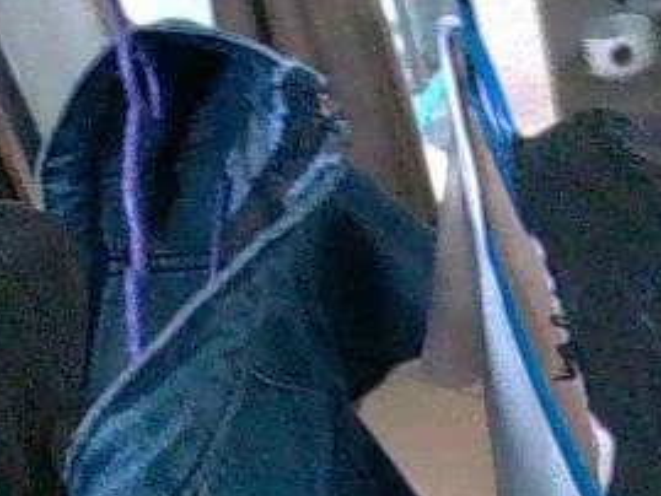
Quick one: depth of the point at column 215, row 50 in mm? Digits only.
356

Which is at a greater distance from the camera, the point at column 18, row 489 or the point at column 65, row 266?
point at column 65, row 266

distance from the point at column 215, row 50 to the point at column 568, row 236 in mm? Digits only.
280

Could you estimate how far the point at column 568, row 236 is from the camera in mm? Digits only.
93

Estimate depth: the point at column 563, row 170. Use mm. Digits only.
96

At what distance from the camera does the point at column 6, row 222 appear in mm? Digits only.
91

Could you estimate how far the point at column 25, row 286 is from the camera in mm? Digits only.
84

